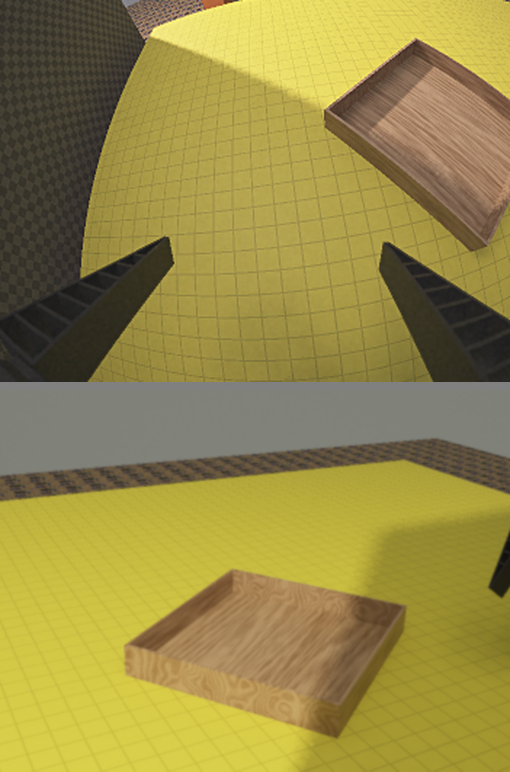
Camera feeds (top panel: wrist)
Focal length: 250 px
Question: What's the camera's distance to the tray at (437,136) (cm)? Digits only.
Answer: 21.0

